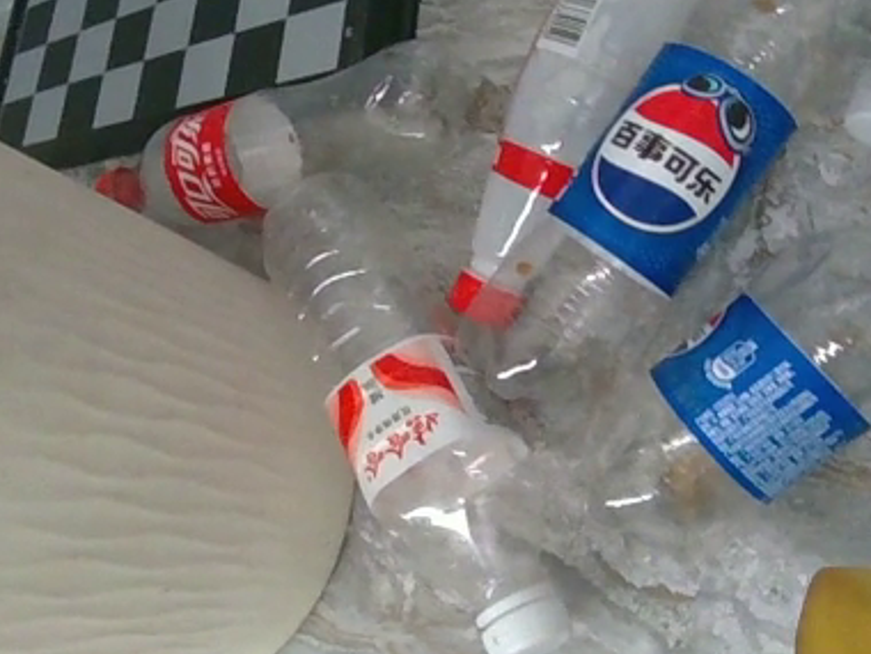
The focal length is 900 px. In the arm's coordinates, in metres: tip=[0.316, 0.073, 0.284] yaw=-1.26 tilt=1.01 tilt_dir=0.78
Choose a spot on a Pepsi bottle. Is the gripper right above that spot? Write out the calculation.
Pepsi bottle: at (670, 152)
Where the gripper would land: (840, 644)
Error right in the picture ≈ -0.009 m
Error up in the picture ≈ 0.159 m
Picture right, in the arm's axes = (cos(yaw), sin(yaw)) = (cos(-1.26), sin(-1.26)) = (0.306, -0.952)
Picture up, in the arm's axes = (-sin(yaw), cos(yaw)) = (0.952, 0.306)
Move = error right * picture right + error up * picture up = -0.009 * (0.306, -0.952) + 0.159 * (0.952, 0.306) = (0.149, 0.057) m
Target = tip + move = (0.316, 0.073) + (0.149, 0.057) = (0.465, 0.130) m
Length of the move = sqrt(0.149^2 + 0.057^2) = 0.160 m
Lined up (within 0.02 m)? 0.160 >= 0.02, so no
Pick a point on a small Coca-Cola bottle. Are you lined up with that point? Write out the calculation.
Small Coca-Cola bottle: at (216, 164)
Where the gripper would land: (840, 644)
Error right in the picture ≈ -0.232 m
Error up in the picture ≈ 0.238 m
Picture right, in the arm's axes = (cos(yaw), sin(yaw)) = (cos(-1.26), sin(-1.26)) = (0.306, -0.952)
Picture up, in the arm's axes = (-sin(yaw), cos(yaw)) = (0.952, 0.306)
Move = error right * picture right + error up * picture up = -0.232 * (0.306, -0.952) + 0.238 * (0.952, 0.306) = (0.156, 0.294) m
Target = tip + move = (0.316, 0.073) + (0.156, 0.294) = (0.472, 0.367) m
Length of the move = sqrt(0.156^2 + 0.294^2) = 0.333 m
Lined up (within 0.02 m)? 0.333 >= 0.02, so no
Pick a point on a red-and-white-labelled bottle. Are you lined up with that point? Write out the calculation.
Red-and-white-labelled bottle: at (406, 430)
Where the gripper would land: (840, 644)
Error right in the picture ≈ -0.123 m
Error up in the picture ≈ 0.079 m
Picture right, in the arm's axes = (cos(yaw), sin(yaw)) = (cos(-1.26), sin(-1.26)) = (0.306, -0.952)
Picture up, in the arm's axes = (-sin(yaw), cos(yaw)) = (0.952, 0.306)
Move = error right * picture right + error up * picture up = -0.123 * (0.306, -0.952) + 0.079 * (0.952, 0.306) = (0.038, 0.141) m
Target = tip + move = (0.316, 0.073) + (0.038, 0.141) = (0.354, 0.214) m
Length of the move = sqrt(0.038^2 + 0.141^2) = 0.146 m
Lined up (within 0.02 m)? 0.146 >= 0.02, so no
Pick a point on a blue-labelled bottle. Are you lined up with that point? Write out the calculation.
Blue-labelled bottle: at (759, 395)
Where the gripper would land: (840, 644)
Error right in the picture ≈ 0.003 m
Error up in the picture ≈ 0.069 m
Picture right, in the arm's axes = (cos(yaw), sin(yaw)) = (cos(-1.26), sin(-1.26)) = (0.306, -0.952)
Picture up, in the arm's axes = (-sin(yaw), cos(yaw)) = (0.952, 0.306)
Move = error right * picture right + error up * picture up = 0.003 * (0.306, -0.952) + 0.069 * (0.952, 0.306) = (0.067, 0.018) m
Target = tip + move = (0.316, 0.073) + (0.067, 0.018) = (0.383, 0.091) m
Length of the move = sqrt(0.067^2 + 0.018^2) = 0.069 m
Lined up (within 0.02 m)? 0.069 >= 0.02, so no
